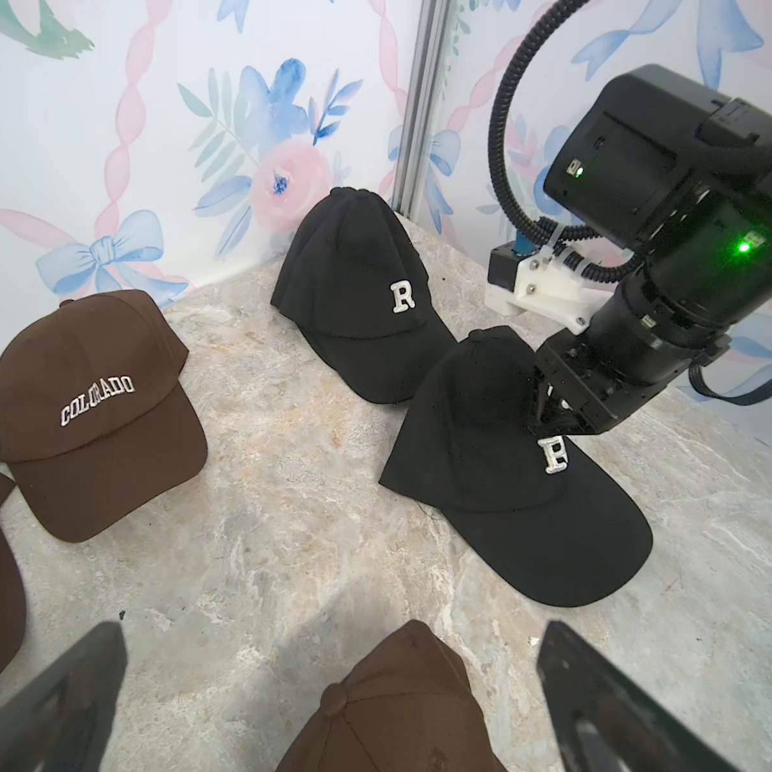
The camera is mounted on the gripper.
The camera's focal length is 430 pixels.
The brown cap located at 392,709 lies to the gripper's right.
